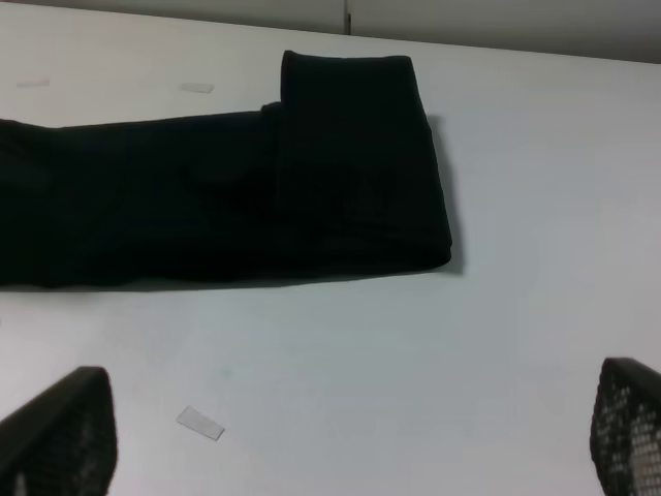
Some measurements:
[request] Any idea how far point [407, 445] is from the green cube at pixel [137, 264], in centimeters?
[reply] I can't tell, because I don't see any green cube.
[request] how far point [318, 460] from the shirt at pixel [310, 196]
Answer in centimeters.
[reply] Roughly 18.9 cm in a straight line.
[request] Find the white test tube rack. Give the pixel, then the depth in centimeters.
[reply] I can't tell, because I don't see any white test tube rack.
